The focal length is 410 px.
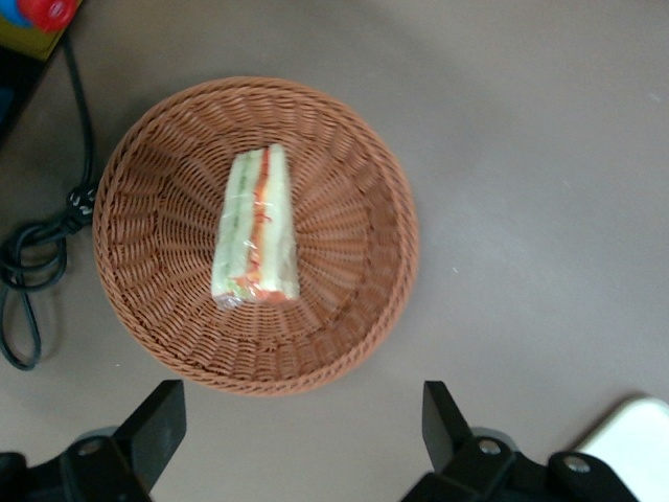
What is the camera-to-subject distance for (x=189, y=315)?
1.378 ft

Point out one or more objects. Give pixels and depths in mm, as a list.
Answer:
- basket [345,313]: 415 mm
- sandwich [255,225]: 325 mm

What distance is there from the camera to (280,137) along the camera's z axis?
1.261 feet

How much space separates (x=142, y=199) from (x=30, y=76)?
0.150 meters

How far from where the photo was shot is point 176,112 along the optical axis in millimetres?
341

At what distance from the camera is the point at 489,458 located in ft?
0.322

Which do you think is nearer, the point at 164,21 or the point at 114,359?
the point at 164,21

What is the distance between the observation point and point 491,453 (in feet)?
0.328

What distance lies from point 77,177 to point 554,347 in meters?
0.533

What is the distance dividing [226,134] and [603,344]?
457 mm

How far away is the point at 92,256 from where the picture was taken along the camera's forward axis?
42.1 centimetres

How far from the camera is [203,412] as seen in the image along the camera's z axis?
45.9cm

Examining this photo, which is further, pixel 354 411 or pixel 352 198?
pixel 354 411

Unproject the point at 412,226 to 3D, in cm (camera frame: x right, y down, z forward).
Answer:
(6.6, -2.7, 35.9)

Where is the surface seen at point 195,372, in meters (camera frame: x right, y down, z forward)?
(-0.136, 0.112, 0.388)

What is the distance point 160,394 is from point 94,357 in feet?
1.250

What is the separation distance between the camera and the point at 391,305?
374 millimetres

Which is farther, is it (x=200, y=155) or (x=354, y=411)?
(x=354, y=411)
